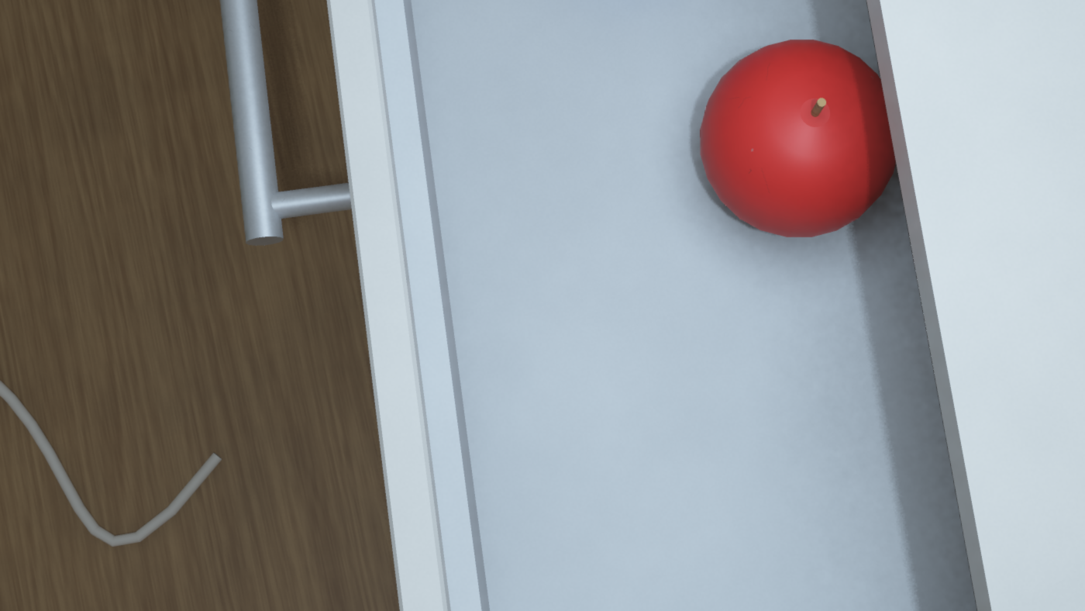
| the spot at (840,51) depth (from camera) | 45 cm. |
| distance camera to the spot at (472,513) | 43 cm. |
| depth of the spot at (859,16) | 50 cm. |
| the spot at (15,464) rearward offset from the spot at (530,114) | 30 cm. |
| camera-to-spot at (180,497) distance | 79 cm. |
